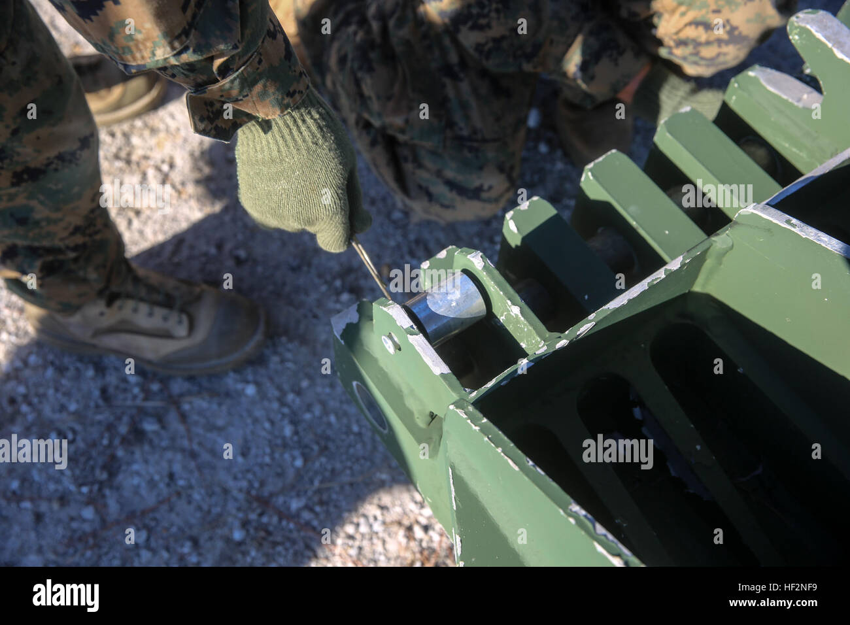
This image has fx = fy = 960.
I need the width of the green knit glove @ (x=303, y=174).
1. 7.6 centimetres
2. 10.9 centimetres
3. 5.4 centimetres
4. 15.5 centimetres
2
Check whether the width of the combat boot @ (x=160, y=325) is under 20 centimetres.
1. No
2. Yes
2
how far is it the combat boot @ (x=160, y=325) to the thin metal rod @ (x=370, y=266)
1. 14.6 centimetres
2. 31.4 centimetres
2
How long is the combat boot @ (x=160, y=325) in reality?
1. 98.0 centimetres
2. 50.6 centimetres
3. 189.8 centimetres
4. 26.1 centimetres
4
